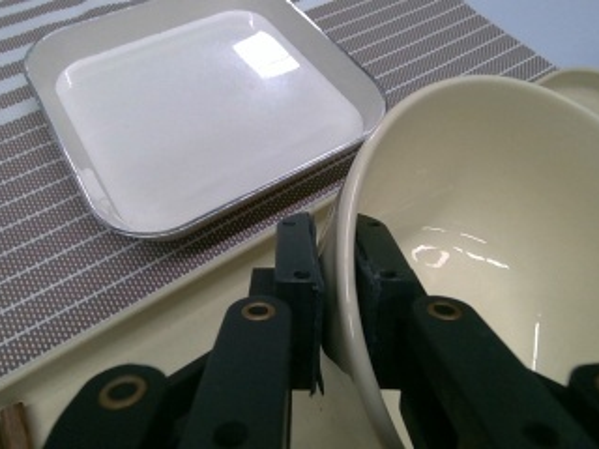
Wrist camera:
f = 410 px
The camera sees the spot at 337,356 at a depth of 0.075 meters.
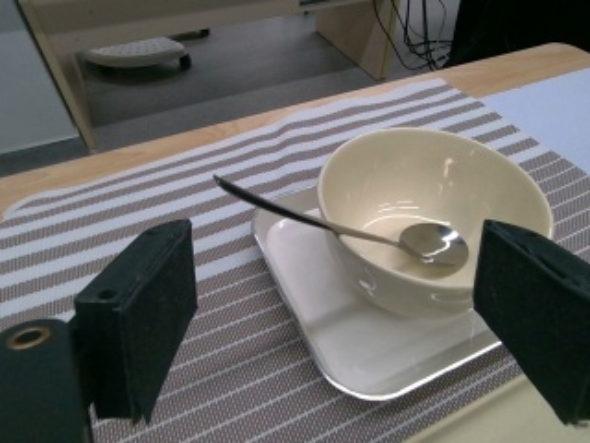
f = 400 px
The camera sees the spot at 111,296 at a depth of 0.068 meters.
